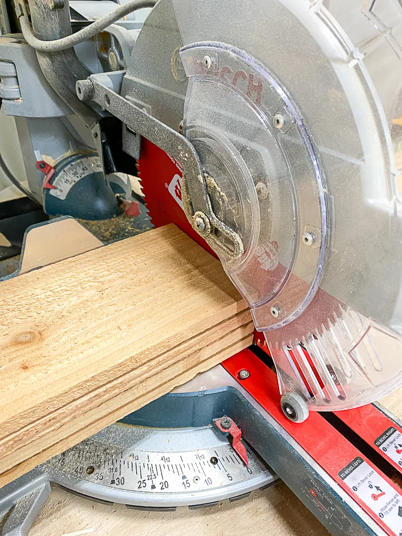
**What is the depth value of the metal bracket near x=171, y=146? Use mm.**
Around 516 mm.

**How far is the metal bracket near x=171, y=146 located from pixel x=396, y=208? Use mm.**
Around 208 mm.

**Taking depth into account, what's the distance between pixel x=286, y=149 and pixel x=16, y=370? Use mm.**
Around 274 mm.

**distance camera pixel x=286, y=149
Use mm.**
Around 433 mm.

